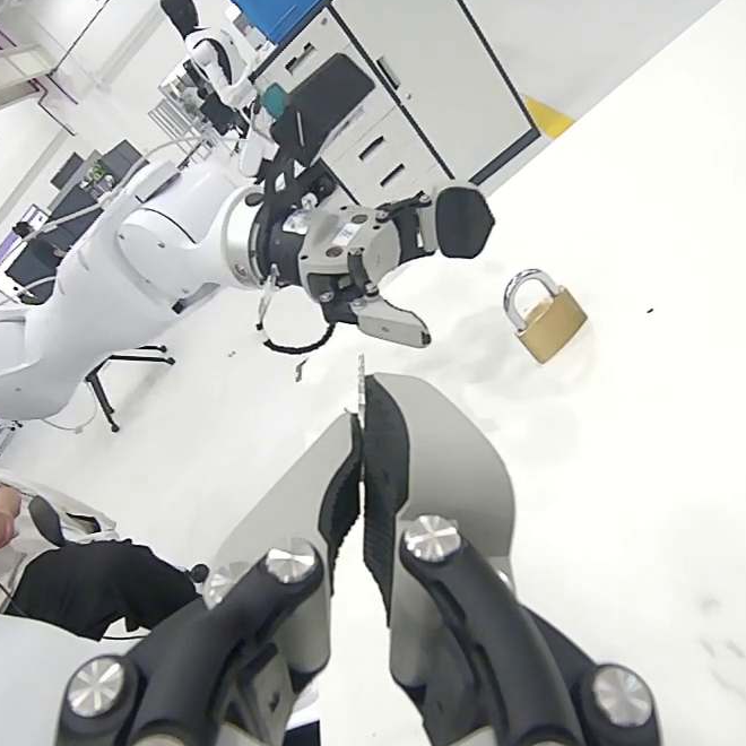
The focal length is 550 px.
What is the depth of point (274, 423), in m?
2.313
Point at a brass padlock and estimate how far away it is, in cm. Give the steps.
Pixel: (557, 315)
Edge pixels: (517, 330), (564, 290)
Span in the image = √((564 − 517)² + (330 − 290)²) = 62 px
Actual span ≈ 4.0 cm
Depth = focal length × actual span ÷ span in the image = 550 × 4.0 ÷ 62 = 35.5 cm
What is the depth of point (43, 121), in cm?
515.1
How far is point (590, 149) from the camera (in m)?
0.474
